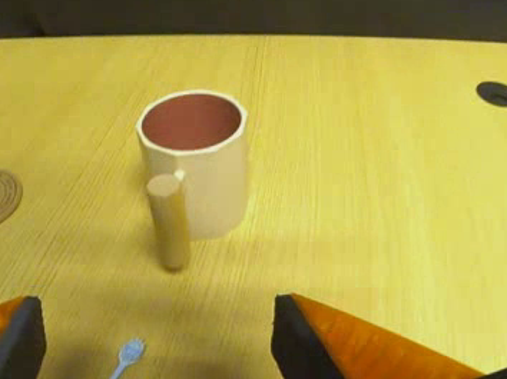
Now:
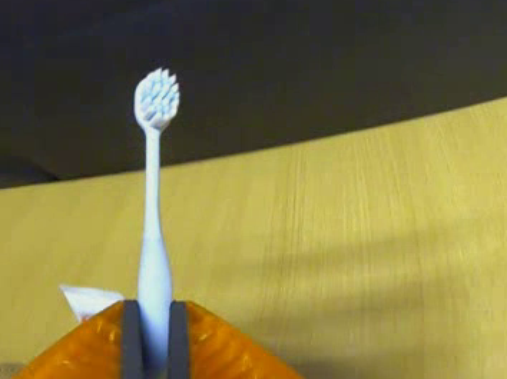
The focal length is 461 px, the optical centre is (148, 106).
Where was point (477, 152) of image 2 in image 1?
[408, 64]
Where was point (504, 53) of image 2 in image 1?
[443, 0]
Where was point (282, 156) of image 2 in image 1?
[250, 42]
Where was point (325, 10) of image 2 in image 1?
out of view
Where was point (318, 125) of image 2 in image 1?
[286, 21]
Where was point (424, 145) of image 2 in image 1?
[366, 53]
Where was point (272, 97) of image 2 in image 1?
out of view
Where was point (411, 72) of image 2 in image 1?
out of view
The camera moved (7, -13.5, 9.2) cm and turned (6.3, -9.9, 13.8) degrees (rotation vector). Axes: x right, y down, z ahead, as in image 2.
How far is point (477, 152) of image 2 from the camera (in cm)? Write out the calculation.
Same point in image 1: (408, 64)
Lens distortion: too large to triangulate
Estimated depth ~ 34.1 cm
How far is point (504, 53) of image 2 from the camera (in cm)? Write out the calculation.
Same point in image 1: (443, 0)
Lens distortion: too large to triangulate
Estimated depth ~ 32.9 cm
